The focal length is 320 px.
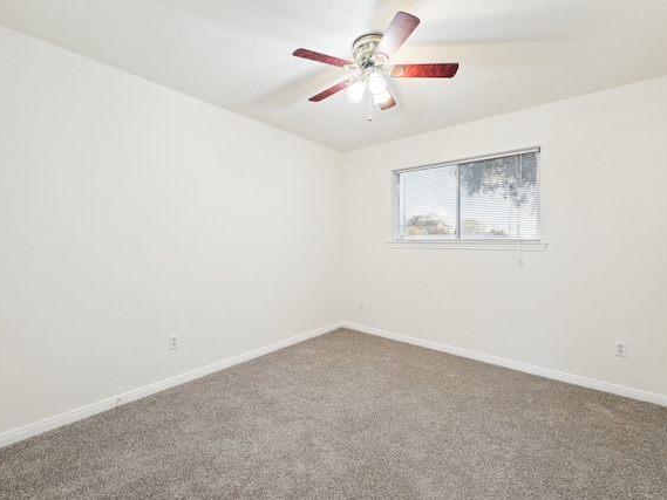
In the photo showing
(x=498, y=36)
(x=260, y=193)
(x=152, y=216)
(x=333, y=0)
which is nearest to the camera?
(x=333, y=0)

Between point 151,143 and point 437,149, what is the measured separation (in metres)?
2.67

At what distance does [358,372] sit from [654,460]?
1.84 meters

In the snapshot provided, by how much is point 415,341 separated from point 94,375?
2927mm

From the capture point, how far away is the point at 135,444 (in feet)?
5.97

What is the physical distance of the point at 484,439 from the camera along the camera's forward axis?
1.93 meters

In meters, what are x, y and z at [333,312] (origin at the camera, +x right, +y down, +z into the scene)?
(-0.01, 0.80, 4.17)

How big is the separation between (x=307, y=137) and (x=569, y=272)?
2.82 metres

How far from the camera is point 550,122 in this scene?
2781 mm

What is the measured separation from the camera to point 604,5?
1.67 m

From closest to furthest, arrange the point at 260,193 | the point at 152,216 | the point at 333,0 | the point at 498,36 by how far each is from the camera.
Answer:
the point at 333,0 < the point at 498,36 < the point at 152,216 < the point at 260,193

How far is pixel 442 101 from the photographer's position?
8.87ft

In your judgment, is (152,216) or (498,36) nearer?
(498,36)

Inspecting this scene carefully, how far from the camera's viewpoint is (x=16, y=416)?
183 cm

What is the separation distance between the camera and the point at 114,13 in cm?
170

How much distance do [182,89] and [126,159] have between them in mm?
726

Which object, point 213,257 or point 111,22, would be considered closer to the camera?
point 111,22

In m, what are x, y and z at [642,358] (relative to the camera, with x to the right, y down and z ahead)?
(2.27, 0.80, 2.45)

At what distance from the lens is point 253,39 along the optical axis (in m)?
1.90

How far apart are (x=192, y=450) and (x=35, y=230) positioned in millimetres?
1586

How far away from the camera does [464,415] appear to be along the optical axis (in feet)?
7.23

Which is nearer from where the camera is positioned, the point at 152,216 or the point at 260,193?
the point at 152,216

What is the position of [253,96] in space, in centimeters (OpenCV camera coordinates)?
(-65, -125, 263)
